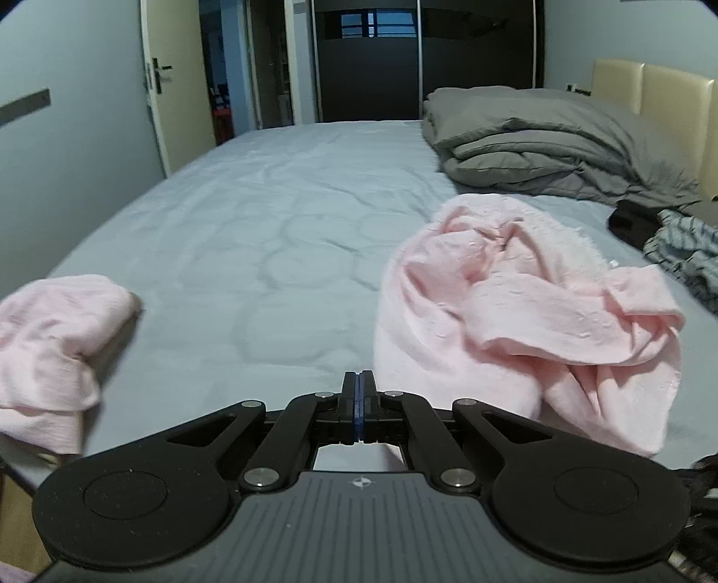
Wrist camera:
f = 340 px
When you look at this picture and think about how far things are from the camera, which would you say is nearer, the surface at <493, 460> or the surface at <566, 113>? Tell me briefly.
Going with the surface at <493, 460>.
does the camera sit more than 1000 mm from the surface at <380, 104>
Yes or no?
Yes.
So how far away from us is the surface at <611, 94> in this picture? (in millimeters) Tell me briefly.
1077 mm.
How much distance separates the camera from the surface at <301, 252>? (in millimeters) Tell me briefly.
About 483 mm.
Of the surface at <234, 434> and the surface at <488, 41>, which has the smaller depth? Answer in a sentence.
The surface at <234, 434> sits closer.
